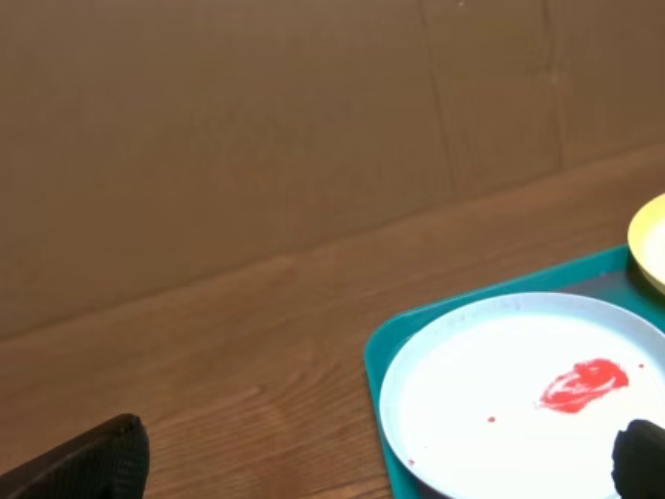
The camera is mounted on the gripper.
> Looking at this photo directly, which side of the picture is the plate near (528, 374) on, left or right?
Right.
> To centre the plate near (528, 374), which direction would be productive to pan, right or left?
Right.
